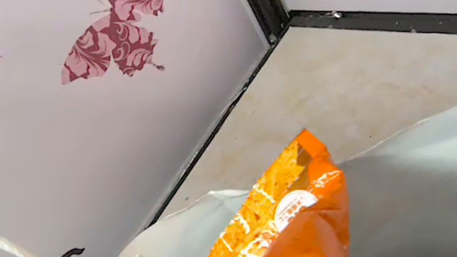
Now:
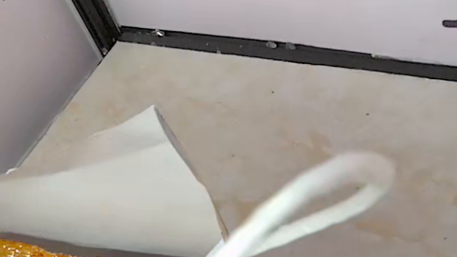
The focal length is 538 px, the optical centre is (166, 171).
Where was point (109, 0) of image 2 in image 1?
out of view
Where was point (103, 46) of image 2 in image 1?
[271, 33]
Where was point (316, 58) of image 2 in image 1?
out of view
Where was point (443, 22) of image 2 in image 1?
out of view
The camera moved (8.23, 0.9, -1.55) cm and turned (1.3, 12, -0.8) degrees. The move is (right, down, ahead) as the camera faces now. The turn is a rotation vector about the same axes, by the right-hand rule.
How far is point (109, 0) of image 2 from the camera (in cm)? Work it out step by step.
Same point in image 1: out of view, so can't triangulate
Depth by eye: about 76.8 cm
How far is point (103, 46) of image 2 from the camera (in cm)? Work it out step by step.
Same point in image 1: (271, 33)
Lens distortion: small, but non-square pixels can throw off triangulation
Depth by eye: about 79.8 cm
